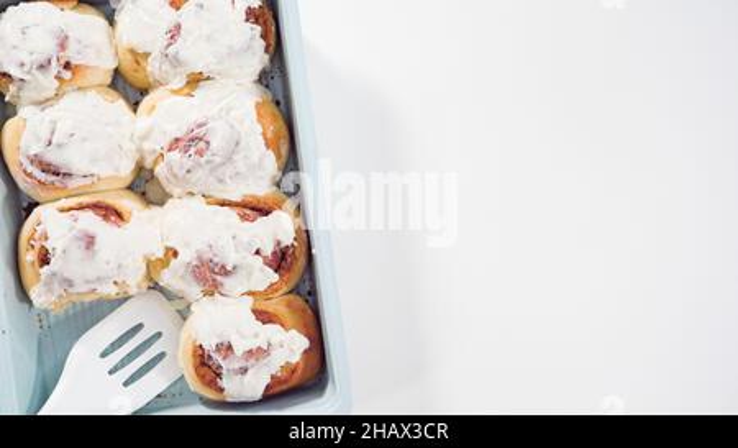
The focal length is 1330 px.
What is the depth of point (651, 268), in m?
0.956
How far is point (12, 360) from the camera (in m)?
0.837
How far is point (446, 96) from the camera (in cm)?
94.1
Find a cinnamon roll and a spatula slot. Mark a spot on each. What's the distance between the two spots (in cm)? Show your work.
Cinnamon roll: pixel (230, 246), depth: about 82.6 cm
Spatula slot: pixel (135, 353), depth: about 88.6 cm
Gap across the image: about 10.0 cm
Depth gap = 88.6 - 82.6 = 6.0 cm
Total distance = sqrt(gap across the image^2 + depth gap^2) = sqrt(10.0^2 + 6.0^2) = 11.7 cm
